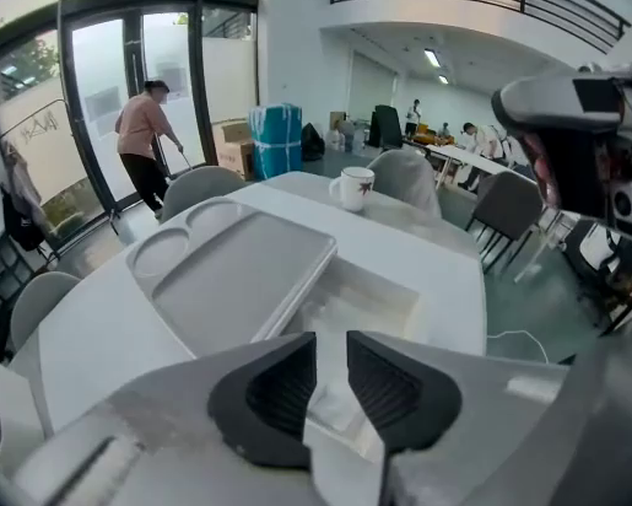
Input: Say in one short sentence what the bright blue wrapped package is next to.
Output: The bright blue wrapped package is next to brown cardboard boxes.
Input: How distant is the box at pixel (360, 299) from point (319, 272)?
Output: About 82 millimeters apart.
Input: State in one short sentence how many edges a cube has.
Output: A cube has 12 edges.
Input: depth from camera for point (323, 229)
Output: Its depth is about 382 millimeters.
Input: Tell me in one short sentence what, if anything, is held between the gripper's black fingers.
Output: The gripper's black fingers are open and don't appear to be holding anything.
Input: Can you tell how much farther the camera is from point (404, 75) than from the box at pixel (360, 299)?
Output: Close to 3407 millimeters.
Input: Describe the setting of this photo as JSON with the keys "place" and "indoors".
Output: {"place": "office or workspace", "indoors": true}
